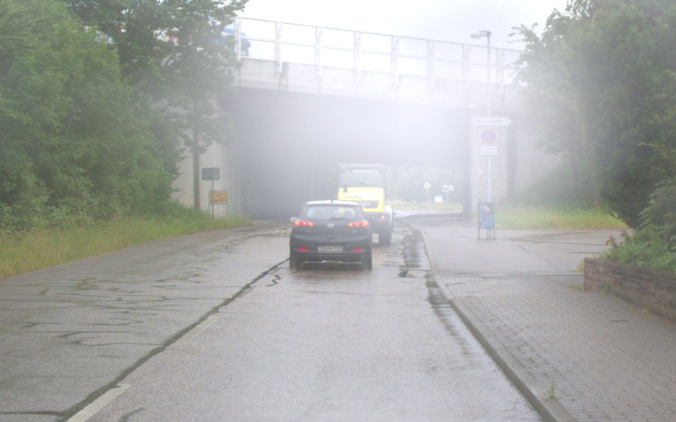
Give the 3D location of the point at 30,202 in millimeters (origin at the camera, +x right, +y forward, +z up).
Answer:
(-7529, 32246, 196)

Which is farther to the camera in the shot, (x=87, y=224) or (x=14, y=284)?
(x=87, y=224)

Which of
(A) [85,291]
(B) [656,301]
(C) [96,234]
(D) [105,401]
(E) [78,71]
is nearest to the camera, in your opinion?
(D) [105,401]

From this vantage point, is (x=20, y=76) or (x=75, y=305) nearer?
(x=75, y=305)

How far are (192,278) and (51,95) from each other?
10.2 meters

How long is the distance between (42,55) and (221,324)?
1655 cm

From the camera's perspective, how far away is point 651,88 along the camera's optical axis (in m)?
19.1

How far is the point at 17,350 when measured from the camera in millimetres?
12329

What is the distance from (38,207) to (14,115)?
4915 mm

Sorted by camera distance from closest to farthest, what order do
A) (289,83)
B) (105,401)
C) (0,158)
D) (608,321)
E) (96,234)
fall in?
(105,401) → (608,321) → (0,158) → (96,234) → (289,83)

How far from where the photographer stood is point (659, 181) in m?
19.2

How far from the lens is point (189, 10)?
57.0 m

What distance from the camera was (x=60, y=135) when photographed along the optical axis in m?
36.7

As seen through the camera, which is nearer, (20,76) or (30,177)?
(20,76)

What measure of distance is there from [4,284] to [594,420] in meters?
14.6

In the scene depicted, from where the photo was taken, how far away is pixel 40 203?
3361cm

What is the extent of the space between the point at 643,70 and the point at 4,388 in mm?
11717

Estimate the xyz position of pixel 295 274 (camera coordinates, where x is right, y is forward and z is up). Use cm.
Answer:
(-79, 2473, -119)

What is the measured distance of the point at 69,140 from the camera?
39819mm

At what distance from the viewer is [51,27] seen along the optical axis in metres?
36.3

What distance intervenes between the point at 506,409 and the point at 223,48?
52.2 metres

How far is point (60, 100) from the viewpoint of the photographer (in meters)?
36.5

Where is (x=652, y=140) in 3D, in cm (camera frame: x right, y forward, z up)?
(448, 1876, 100)
